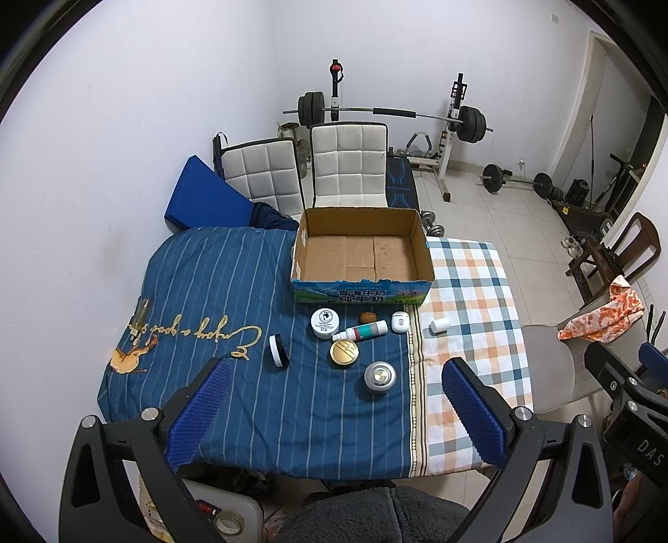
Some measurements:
camera proximity point (307, 277) vs point (308, 484) - Point (307, 277).
camera range to point (188, 134) - 76 centimeters.
point (266, 435) range from camera - 47 centimeters.
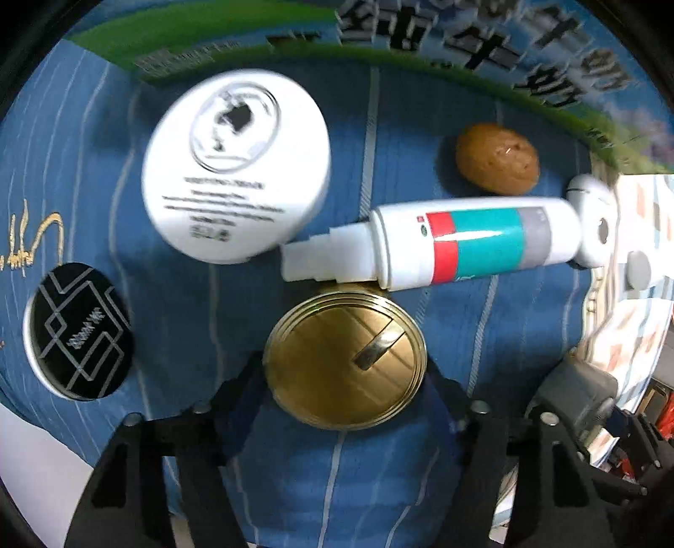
camera range to point (309, 409) - 10 centimeters.
point (337, 307) range from camera - 9 centimeters.
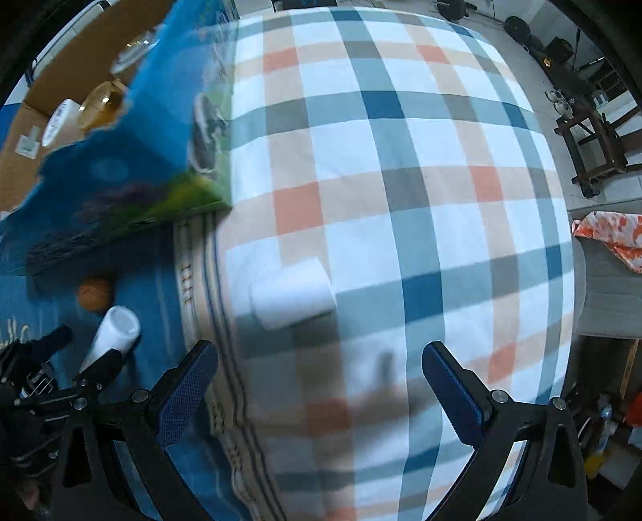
camera range to point (229, 166) - 15 centimeters.
point (200, 153) range from camera - 10 centimeters.
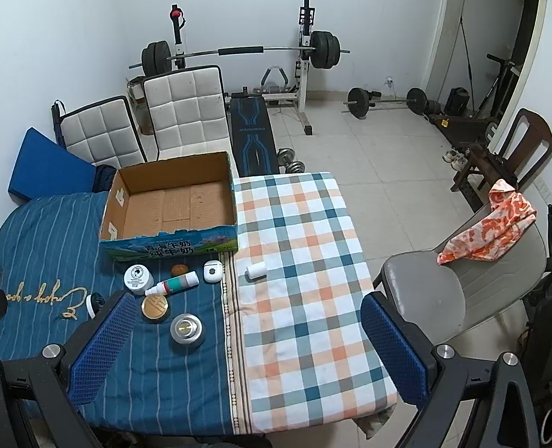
camera range to point (211, 81) - 113 centimeters.
point (414, 78) range from camera - 230 centimeters.
